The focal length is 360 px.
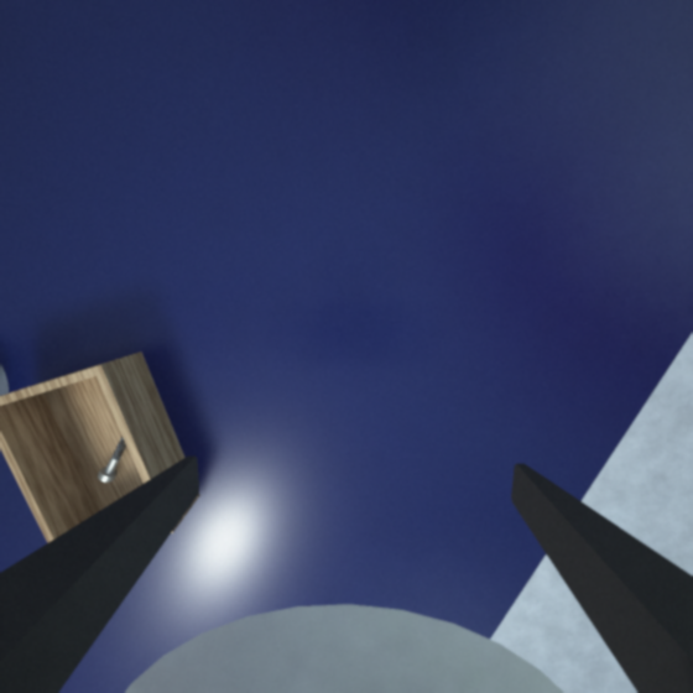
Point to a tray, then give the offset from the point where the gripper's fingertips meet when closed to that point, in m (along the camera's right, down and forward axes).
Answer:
(86, 439), offset (-0.195, 0.023, 0.142)

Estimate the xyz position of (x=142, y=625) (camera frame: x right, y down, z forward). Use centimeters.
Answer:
(-16.8, 23.0, 30.1)

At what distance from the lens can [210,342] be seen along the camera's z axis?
25.7 centimetres

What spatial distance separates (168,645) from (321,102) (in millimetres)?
430

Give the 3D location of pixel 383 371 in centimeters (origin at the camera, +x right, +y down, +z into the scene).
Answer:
(2.6, 1.8, 25.8)

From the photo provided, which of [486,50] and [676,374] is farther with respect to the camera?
[676,374]

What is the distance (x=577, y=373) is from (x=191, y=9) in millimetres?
340

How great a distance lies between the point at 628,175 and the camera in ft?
0.758

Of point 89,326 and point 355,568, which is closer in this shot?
point 89,326

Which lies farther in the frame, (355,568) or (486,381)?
(355,568)

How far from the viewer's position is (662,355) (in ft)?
0.823

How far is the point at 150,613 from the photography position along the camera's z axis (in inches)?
11.76

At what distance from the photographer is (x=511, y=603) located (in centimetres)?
28.9

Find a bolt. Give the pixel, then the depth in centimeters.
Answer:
(110, 469), 26.4 centimeters

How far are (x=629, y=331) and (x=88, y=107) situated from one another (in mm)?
384

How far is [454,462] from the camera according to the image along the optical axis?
0.881ft

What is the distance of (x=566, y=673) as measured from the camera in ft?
3.957

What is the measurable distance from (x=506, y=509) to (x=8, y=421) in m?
0.348

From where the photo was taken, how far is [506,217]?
23.7 centimetres
